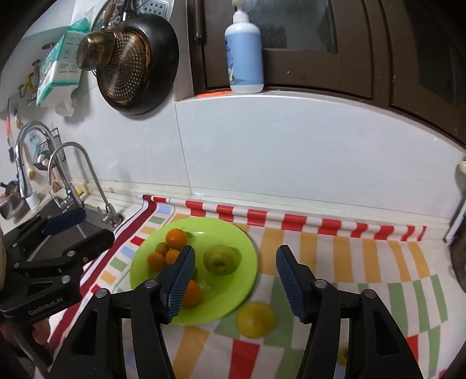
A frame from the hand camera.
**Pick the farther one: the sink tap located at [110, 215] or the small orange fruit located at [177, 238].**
The sink tap is deeper.

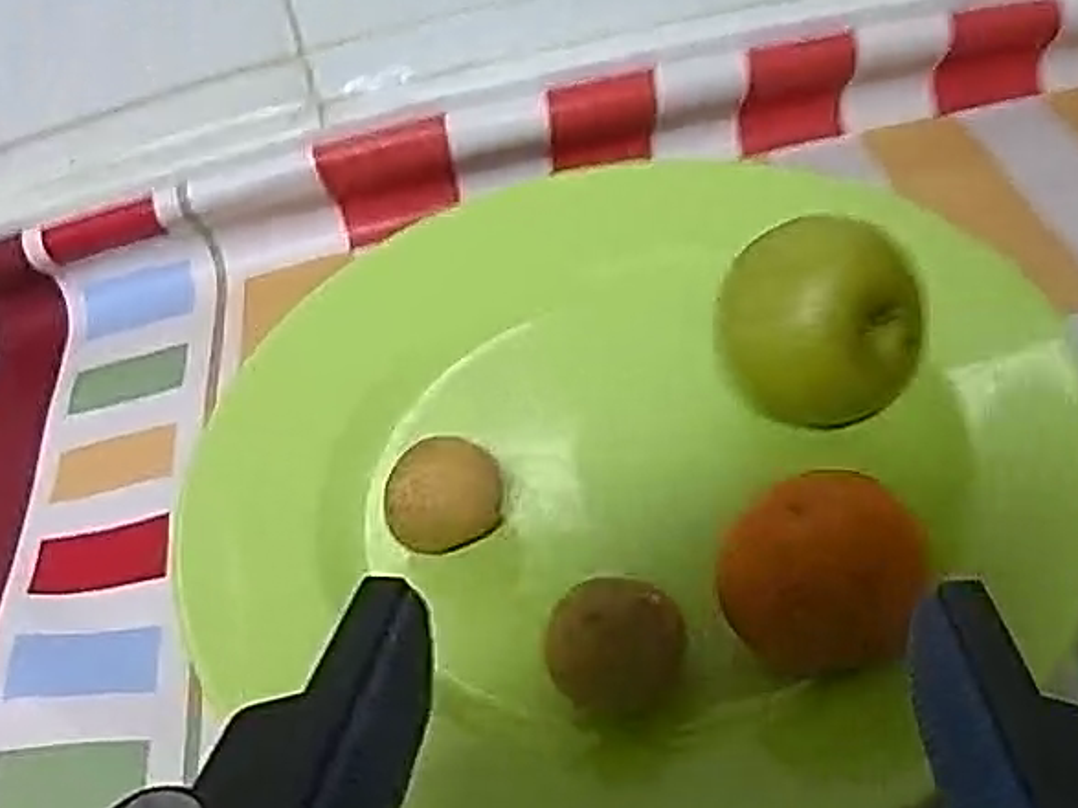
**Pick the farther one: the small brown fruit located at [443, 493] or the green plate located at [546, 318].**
The green plate is deeper.

